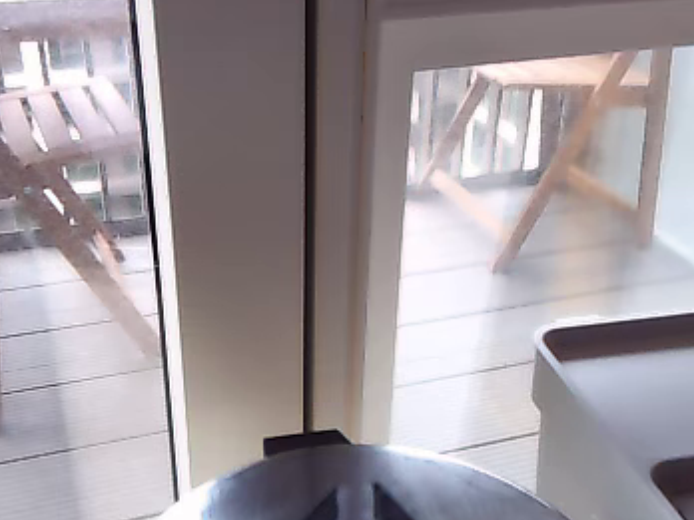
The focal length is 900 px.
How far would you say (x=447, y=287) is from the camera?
0.853 m

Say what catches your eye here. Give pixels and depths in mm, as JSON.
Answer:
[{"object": "bin", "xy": [591, 489], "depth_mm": 603}]

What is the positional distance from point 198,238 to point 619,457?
316 mm

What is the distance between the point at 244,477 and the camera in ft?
1.853

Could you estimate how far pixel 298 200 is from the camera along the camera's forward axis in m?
0.648

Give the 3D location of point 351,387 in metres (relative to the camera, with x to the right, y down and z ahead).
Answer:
(0.004, 0.106, 0.743)

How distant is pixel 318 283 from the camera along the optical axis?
2.250 ft

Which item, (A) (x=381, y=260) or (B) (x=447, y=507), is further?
(A) (x=381, y=260)

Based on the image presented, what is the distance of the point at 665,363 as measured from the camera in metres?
0.673

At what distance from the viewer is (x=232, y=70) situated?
1.940ft

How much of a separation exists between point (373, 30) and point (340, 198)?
118mm

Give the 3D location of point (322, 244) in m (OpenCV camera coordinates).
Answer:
(-0.019, -0.012, 0.671)

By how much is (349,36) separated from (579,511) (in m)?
0.362

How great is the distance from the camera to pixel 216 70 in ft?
1.927

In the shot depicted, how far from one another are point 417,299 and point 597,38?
0.889 feet

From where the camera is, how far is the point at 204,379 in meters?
0.684

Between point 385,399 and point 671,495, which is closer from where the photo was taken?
point 671,495
